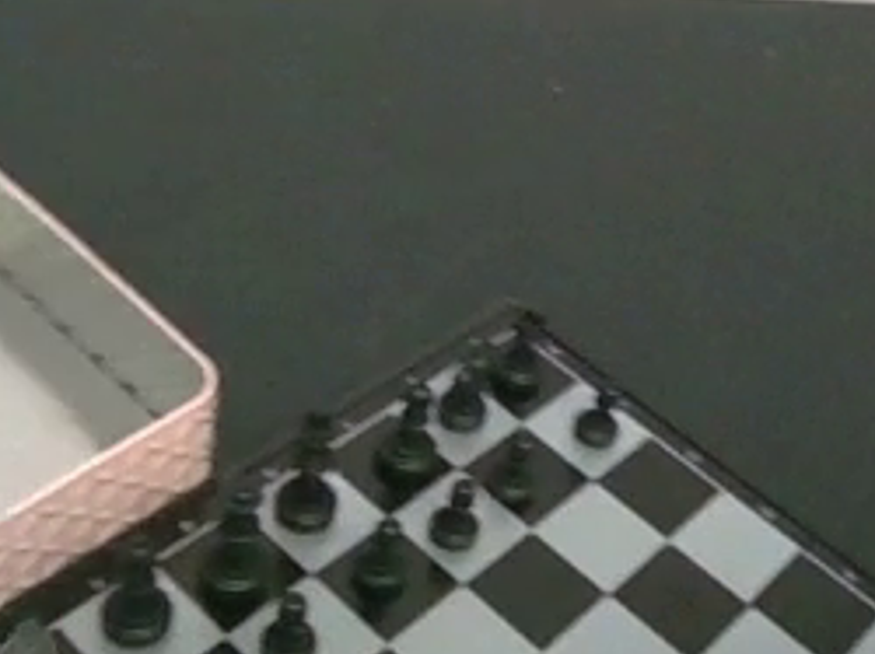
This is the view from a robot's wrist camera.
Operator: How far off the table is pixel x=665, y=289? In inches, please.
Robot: It's 0.0 inches up.
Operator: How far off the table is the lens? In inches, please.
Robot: The camera is at 13.7 inches.
